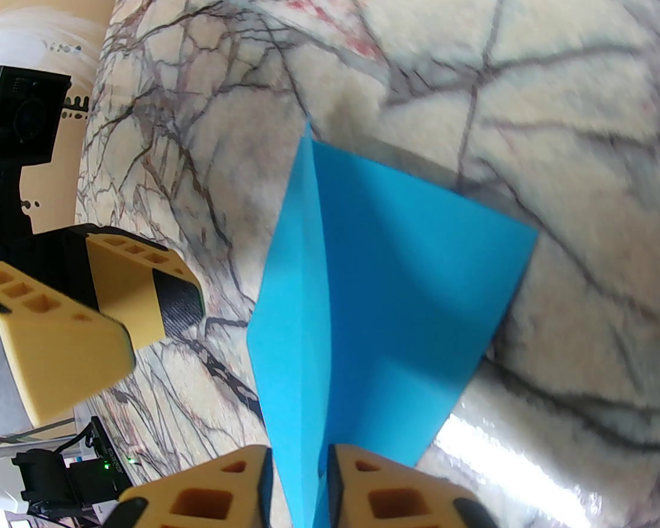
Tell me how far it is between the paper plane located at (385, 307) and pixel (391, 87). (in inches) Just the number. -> 2.8
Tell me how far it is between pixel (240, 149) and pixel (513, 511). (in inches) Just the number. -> 7.3
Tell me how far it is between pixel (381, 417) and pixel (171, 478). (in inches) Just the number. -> 2.8
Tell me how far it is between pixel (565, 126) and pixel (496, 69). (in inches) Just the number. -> 1.0
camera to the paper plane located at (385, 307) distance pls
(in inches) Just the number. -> 4.7
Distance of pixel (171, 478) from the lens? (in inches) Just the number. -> 2.6
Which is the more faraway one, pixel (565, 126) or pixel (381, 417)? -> pixel (381, 417)
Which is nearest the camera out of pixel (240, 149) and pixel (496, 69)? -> pixel (496, 69)
